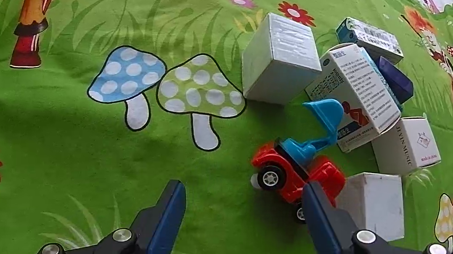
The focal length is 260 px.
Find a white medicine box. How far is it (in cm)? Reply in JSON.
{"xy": [280, 59], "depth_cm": 14.0}
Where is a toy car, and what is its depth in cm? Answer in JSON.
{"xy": [287, 163], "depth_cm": 13.4}
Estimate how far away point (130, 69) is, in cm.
15.4
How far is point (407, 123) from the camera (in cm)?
16.9
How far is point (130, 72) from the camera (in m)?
0.153
